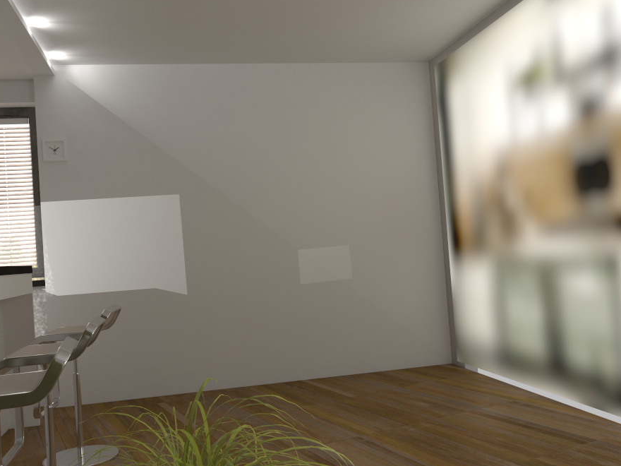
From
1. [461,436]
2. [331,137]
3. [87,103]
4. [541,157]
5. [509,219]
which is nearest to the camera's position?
[461,436]

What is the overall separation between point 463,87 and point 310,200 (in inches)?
61.8

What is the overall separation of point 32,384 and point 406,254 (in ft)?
13.5

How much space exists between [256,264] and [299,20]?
2.01 meters

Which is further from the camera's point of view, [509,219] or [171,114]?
[171,114]

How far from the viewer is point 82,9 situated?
4.01m

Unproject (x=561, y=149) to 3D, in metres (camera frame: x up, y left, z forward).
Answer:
(0.52, -1.55, 3.91)

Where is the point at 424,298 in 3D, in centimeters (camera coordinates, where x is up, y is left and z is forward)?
(-59, -102, 565)

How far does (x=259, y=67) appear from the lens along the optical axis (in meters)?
5.42

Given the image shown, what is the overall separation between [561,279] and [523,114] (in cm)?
115

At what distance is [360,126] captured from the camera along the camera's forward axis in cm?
559

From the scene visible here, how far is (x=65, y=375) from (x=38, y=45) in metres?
2.53

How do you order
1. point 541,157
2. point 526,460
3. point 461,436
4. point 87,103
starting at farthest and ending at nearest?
point 87,103, point 541,157, point 461,436, point 526,460

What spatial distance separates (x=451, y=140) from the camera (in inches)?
211

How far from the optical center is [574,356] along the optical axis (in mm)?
3905

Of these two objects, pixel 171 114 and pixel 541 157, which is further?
pixel 171 114

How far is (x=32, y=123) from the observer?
5238 millimetres

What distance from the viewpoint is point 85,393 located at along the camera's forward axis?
16.3 feet

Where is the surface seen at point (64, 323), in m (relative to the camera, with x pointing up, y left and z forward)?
(-0.72, 1.97, 4.97)

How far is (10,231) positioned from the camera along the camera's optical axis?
520 cm

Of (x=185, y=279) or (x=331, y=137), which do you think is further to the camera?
(x=331, y=137)

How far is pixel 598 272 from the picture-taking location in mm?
3646

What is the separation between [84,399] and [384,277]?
8.89 ft
